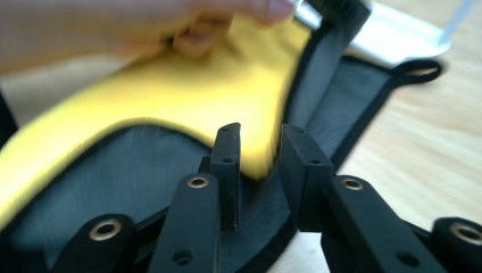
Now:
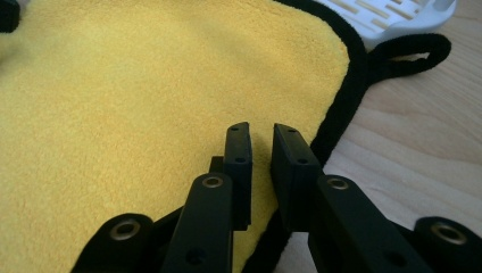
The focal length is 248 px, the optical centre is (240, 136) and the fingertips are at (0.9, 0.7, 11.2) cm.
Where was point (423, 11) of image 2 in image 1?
[427, 46]
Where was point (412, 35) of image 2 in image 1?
[419, 60]
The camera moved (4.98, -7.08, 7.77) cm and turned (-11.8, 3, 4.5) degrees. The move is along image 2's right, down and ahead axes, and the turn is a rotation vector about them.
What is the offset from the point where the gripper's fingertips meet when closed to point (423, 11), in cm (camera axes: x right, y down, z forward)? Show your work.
Same point in image 1: (427, 46)
Lens distortion: small
Without the rotation = (427, 46) rotated by (11.8, -3, -4.5) degrees = (416, -28)
Parallax in y = -28 − 11 = -39 px
Pixels from centre = -28 − 136 = -164 px
Depth = (focal length × move down − pixels from centre × move ahead) ÷ parallax = (248 × (-7.08) − (-164) × 7.77) ÷ (-39) = (-1755.84 − (-1274.28)) ÷ (-39) = -481.56 ÷ (-39) = 12.3 cm
Right of the camera = (x − centre x) × depth ÷ focal length = (423 − 240) × 12.3 ÷ 248 = 9.1 cm
Down from the camera = (y − centre y) × depth ÷ focal length = (11 − 136) × 12.3 ÷ 248 = -6.2 cm
Offset = (right, down, depth) − fingertips = (9.1, -6.2, 12.3) − (0.9, 0.7, 11.2) = (8.2, -6.9, 1.1) cm
If I closed now, would that point be between the fingertips? no
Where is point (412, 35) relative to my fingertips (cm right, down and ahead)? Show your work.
Same point in image 1: (419, 60)
Lens distortion: small
Without the rotation = (419, 60) rotated by (11.8, -3, -4.5) degrees = (407, -11)
Parallax in y = -11 − 35 = -46 px
Pixels from centre = -11 − 136 = -147 px
Depth = (focal length × move down − pixels from centre × move ahead) ÷ parallax = (248 × (-7.08) − (-147) × 7.77) ÷ (-46) = (-1755.84 − (-1142.19)) ÷ (-46) = -613.65 ÷ (-46) = 13.3 cm
Right of the camera = (x − centre x) × depth ÷ focal length = (412 − 240) × 13.3 ÷ 248 = 9.2 cm
Down from the camera = (y − centre y) × depth ÷ focal length = (35 − 136) × 13.3 ÷ 248 = -5.4 cm
Offset = (right, down, depth) − fingertips = (9.2, -5.4, 13.3) − (0.9, 0.7, 11.2) = (8.3, -6.1, 2.1) cm
If I closed now, would that point be between the fingertips? no
